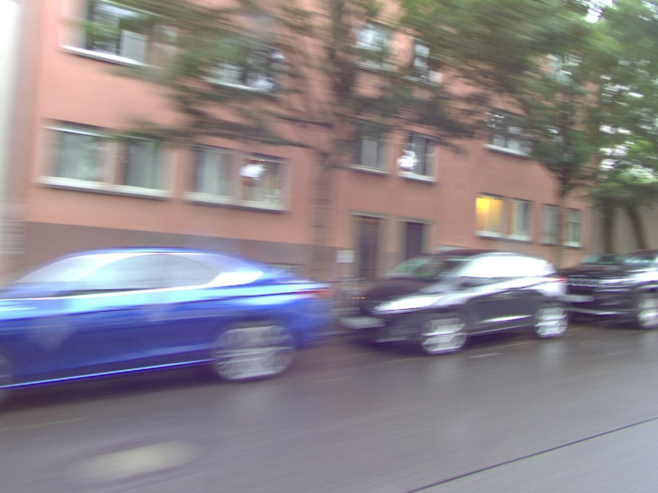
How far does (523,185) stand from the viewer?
56.8ft

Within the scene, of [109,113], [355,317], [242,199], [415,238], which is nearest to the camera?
[355,317]

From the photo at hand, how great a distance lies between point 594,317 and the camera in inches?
393

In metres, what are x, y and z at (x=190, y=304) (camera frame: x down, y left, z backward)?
(0.58, 1.43, -4.77)

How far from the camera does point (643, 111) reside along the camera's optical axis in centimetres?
1396

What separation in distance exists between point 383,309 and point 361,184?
748 centimetres

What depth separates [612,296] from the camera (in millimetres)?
9250

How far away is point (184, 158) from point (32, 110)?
3.34 m

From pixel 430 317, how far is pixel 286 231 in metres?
6.64

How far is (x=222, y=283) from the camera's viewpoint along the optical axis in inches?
198

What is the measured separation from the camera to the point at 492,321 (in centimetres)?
738

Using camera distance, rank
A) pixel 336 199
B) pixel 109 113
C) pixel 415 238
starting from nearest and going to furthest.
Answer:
1. pixel 109 113
2. pixel 336 199
3. pixel 415 238

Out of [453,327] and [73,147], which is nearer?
[453,327]

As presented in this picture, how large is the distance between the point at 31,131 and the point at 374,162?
939cm

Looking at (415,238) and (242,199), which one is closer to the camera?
(242,199)

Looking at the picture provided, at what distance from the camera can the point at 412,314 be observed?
6.54 meters

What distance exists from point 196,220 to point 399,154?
6.68 meters

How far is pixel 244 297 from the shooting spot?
512 centimetres

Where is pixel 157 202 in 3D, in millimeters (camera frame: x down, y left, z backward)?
(-1002, 4072, -10824)

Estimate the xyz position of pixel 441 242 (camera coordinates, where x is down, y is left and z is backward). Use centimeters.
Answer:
(-13, -356, -1524)

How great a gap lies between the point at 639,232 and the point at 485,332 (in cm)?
1624

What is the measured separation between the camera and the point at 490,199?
17.7 m

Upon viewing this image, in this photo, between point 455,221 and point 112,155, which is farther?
point 455,221
